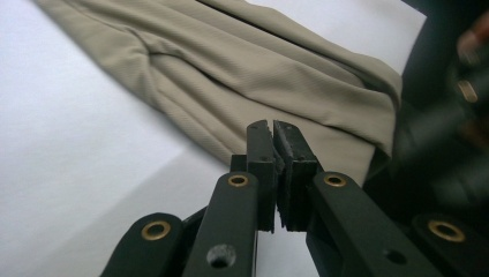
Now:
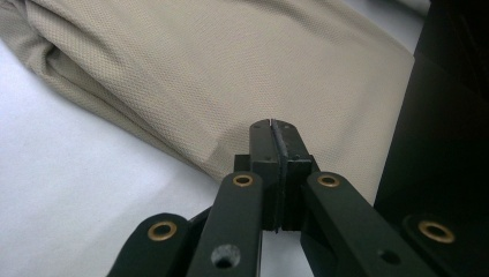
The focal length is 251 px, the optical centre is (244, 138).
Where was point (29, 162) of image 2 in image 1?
[93, 161]
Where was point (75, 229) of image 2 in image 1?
[126, 213]
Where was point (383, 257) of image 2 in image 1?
on the gripper
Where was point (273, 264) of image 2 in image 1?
[275, 255]
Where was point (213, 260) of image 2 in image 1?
on the gripper
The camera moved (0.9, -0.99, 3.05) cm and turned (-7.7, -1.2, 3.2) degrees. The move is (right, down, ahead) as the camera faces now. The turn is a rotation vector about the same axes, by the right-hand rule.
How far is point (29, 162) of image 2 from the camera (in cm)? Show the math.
In image 1: (93, 161)
Lens distortion: small
Corrected for the turn = (93, 161) rotated by (7.7, 1.2, -3.2) degrees = (101, 135)
Shift in x = 101 - 29 = 72 px
Pixels from centre = 101 - 244 = -143 px
Depth = (focal length · move right - pixels from centre · move ahead) / shift = (251 · 0.9 - (-143) · 3.05) / 72 = (225.9 - (-436.15)) / 72 = 662.05 / 72 = 9.2 cm
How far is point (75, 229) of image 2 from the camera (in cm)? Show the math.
In image 1: (126, 213)
Lens distortion: small
Corrected for the turn = (126, 213) rotated by (7.7, 1.2, -3.2) degrees = (139, 183)
Shift in x = 139 - 75 = 64 px
Pixels from centre = 139 - 244 = -105 px
Depth = (focal length · move right - pixels from centre · move ahead) / shift = (251 · 0.9 - (-105) · 3.05) / 64 = (225.9 - (-320.25)) / 64 = 546.15 / 64 = 8.5 cm
